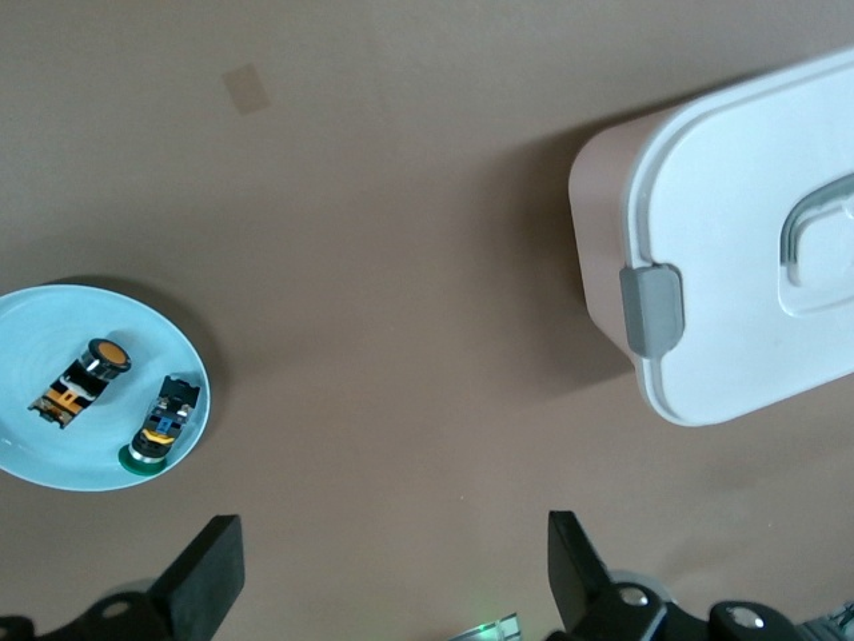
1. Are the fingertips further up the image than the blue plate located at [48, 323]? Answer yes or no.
No.
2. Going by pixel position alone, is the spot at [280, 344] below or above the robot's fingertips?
The spot at [280, 344] appears above the robot's fingertips in the frame.
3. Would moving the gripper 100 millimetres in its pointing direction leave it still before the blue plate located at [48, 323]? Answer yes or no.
Yes
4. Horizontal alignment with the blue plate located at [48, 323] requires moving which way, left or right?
Confirmed: left.
